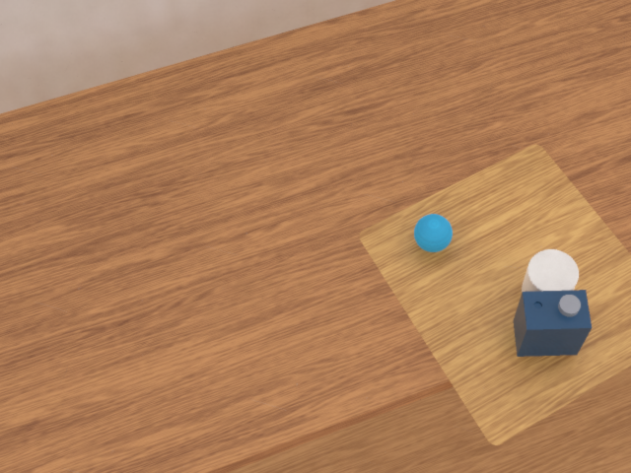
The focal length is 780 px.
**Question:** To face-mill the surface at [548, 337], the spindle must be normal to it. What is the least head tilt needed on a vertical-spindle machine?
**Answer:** 90°.

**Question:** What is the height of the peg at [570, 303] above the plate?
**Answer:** 0.008 meters.

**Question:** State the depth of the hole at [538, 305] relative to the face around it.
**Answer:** 0.003 meters.

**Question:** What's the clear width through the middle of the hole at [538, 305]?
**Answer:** 0.008 meters.

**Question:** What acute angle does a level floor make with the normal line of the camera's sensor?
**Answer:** 60°.

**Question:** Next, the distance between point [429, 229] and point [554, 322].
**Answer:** 0.174 meters.

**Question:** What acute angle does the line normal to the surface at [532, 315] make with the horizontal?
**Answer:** 90°.

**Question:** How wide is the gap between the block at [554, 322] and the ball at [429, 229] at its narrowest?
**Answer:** 0.106 meters.

